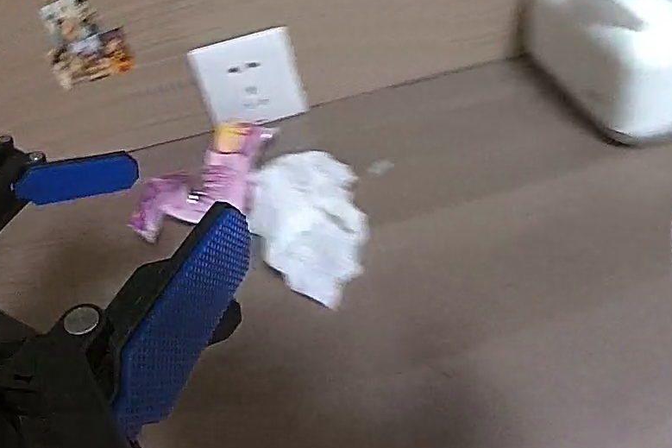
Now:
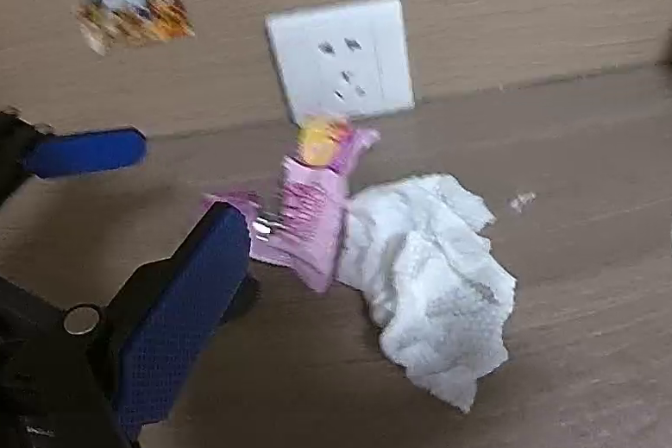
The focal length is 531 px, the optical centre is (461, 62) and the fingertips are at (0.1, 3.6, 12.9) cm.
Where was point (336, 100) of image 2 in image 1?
[245, 110]
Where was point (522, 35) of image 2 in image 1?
[384, 47]
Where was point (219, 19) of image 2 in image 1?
[154, 53]
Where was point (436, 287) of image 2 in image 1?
[323, 237]
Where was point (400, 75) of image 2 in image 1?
[292, 86]
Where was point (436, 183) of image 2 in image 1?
[316, 158]
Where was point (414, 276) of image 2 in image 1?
[306, 231]
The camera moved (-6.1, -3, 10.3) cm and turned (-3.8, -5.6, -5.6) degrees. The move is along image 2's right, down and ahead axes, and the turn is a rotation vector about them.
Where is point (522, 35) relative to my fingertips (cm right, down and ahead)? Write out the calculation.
In image 1: (384, 47)
Lens distortion: small
With the camera's turn undone = (384, 47) rotated by (3.8, 5.6, 5.6) degrees = (440, 7)
Parallax in x = 440 - 522 = -82 px
Pixels from centre = 440 - 461 = -21 px
Depth = (focal length · move right - pixels from centre · move ahead) / parallax = (531 · (-6.1) - (-21) · 10.3) / (-82) = (-3239.1 - (-216.3)) / (-82) = -3022.8 / (-82) = 36.9 cm
Right of the camera = (x - centre x) · depth / focal length = (522 - 461) · 36.9 / 531 = 4.2 cm
Down from the camera = (y - centre y) · depth / focal length = (35 - 62) · 36.9 / 531 = -1.9 cm
Offset = (right, down, depth) - fingertips = (4.2, -1.9, 36.9) - (0.1, 3.6, 12.9) = (4.1, -5.5, 24.0) cm
Would closing now pinch that exact spot? no
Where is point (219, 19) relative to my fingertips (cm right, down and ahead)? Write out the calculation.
In image 1: (154, 53)
Lens distortion: too large to triangulate
Depth by eye ≈ 32.3 cm
Right of the camera ≈ -15.9 cm
Down from the camera ≈ -2.8 cm
Offset = (right, down, depth) - fingertips = (-15.9, -2.8, 32.3) - (0.1, 3.6, 12.9) = (-16.0, -6.4, 19.4) cm
Would closing now pinch that exact spot? no
